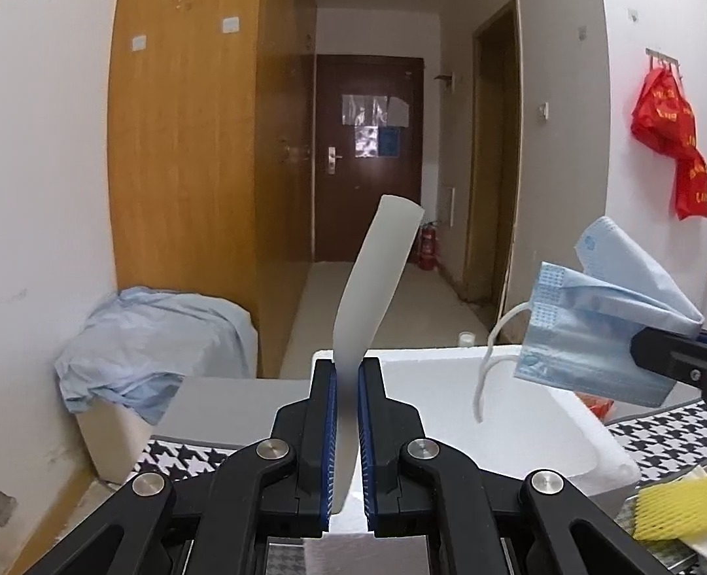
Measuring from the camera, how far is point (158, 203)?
1.324 metres

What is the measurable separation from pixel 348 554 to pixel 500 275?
2.490m

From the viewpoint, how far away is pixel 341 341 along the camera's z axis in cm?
11.9

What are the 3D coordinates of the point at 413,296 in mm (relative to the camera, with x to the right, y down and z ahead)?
(469, 74, 3123)

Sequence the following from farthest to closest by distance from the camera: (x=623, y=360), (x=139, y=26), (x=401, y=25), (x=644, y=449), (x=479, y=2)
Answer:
1. (x=401, y=25)
2. (x=479, y=2)
3. (x=139, y=26)
4. (x=644, y=449)
5. (x=623, y=360)

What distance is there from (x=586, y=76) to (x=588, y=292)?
1.601 m

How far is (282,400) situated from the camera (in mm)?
518

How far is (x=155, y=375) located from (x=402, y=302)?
2218 millimetres

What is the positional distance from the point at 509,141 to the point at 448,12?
1.817 m

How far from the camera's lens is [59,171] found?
0.982 m

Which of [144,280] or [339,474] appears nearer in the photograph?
[339,474]

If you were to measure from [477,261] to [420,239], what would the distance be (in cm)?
102.8

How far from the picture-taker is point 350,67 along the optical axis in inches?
135.46

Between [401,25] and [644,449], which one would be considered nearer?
[644,449]

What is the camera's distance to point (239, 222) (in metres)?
1.359

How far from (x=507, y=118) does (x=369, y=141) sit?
167.0 cm

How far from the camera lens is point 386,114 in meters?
3.595

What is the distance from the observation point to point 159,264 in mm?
1399

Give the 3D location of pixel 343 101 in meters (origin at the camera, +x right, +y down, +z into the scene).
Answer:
(-0.088, -1.768, 3.545)

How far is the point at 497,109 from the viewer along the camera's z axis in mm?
2508

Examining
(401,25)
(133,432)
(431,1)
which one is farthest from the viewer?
(401,25)

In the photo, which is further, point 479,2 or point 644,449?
point 479,2

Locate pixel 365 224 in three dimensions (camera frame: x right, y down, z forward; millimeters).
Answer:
(123, -613, 3920)
